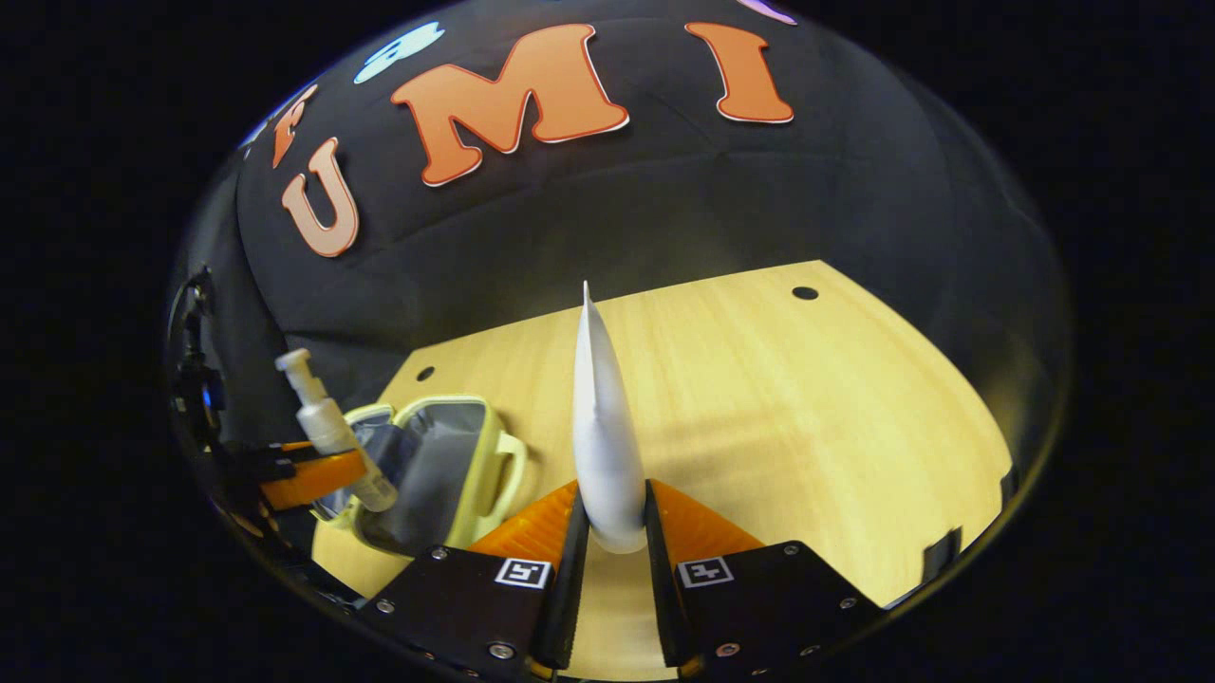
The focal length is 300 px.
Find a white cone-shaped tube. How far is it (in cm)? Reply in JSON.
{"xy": [605, 439], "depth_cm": 9.7}
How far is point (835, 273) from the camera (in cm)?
52.0
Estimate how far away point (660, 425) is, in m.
0.364
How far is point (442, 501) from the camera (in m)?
0.314
